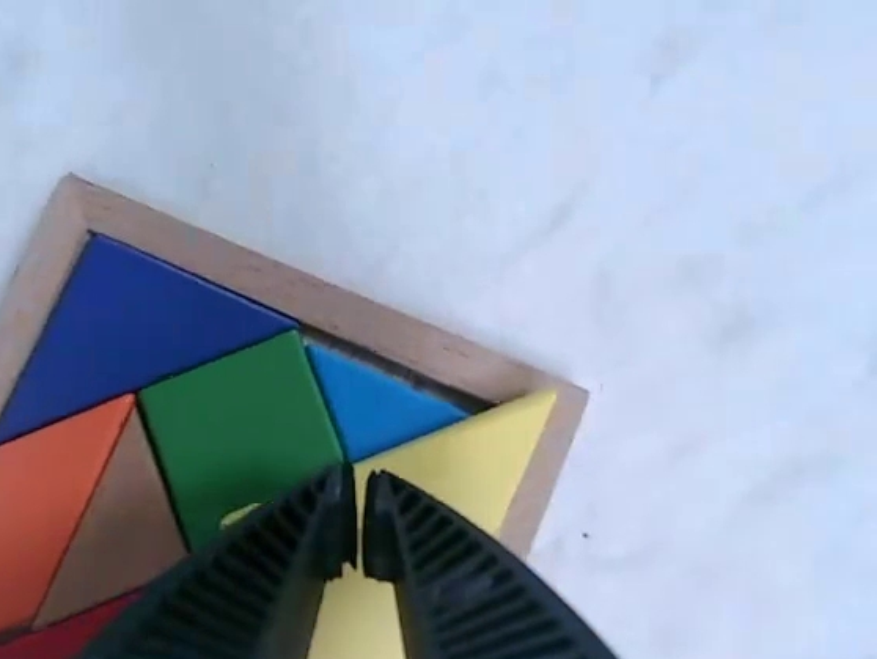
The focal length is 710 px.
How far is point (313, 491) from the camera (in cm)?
12.2
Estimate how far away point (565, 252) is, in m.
0.17
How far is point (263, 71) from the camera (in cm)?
17.7
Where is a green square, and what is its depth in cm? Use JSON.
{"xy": [241, 427], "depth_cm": 15.5}
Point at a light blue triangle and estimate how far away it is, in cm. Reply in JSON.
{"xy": [374, 406], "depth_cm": 15.6}
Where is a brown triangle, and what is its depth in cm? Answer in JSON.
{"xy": [124, 537], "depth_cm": 15.3}
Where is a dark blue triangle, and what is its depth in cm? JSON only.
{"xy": [124, 331], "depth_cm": 15.9}
